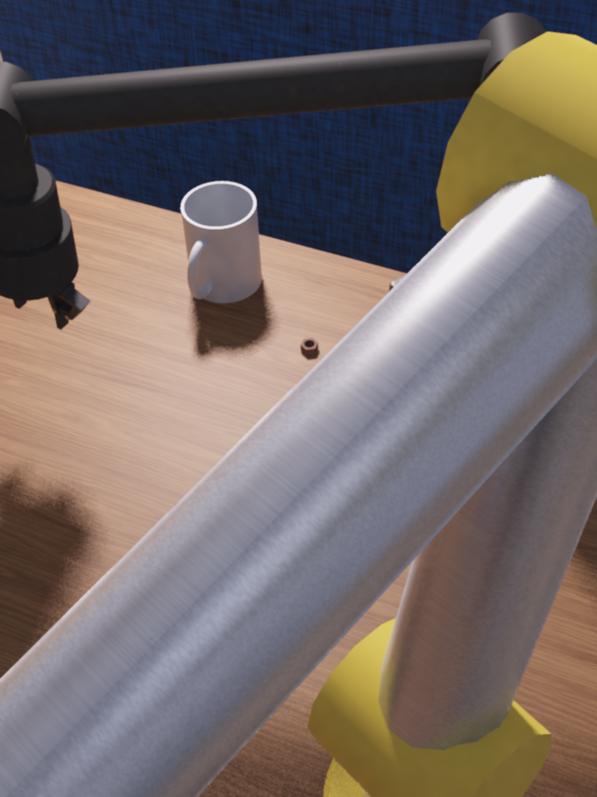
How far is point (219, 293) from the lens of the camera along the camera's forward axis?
126.0 cm

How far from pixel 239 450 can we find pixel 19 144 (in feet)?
1.786

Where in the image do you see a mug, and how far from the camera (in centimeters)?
(221, 249), 121.6 centimeters

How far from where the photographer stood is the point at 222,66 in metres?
0.900

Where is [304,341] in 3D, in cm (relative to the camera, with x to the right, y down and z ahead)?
(0.6, -5.9, 121.5)

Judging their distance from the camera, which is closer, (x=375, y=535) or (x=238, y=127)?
(x=375, y=535)

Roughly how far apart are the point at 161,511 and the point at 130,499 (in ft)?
0.108

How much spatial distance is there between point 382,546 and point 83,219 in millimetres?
1005

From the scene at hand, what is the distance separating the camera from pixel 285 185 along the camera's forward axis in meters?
1.730

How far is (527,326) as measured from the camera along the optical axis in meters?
0.470

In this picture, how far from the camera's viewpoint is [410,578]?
2.292 feet

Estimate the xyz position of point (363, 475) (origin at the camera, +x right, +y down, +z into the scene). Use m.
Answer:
(0.024, 0.029, 0.445)

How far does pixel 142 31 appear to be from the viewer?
164.2cm

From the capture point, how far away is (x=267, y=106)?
2.946 feet

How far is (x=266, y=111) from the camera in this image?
903 mm

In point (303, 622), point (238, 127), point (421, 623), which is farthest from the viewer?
point (238, 127)

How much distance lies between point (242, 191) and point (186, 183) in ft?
1.938
